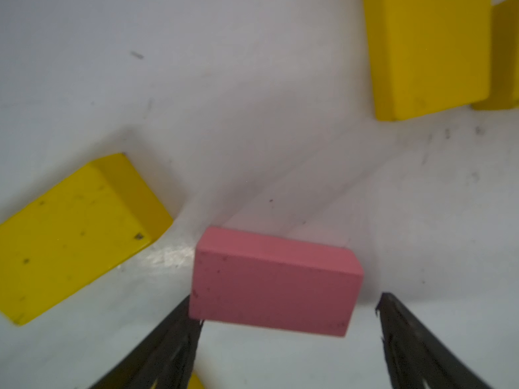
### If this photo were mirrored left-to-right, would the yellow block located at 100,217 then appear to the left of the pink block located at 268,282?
no

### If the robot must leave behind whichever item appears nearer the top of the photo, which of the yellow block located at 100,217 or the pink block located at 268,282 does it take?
the pink block

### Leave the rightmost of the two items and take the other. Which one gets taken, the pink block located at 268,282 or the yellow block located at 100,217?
the yellow block

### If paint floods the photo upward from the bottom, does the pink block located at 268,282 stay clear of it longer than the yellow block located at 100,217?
no

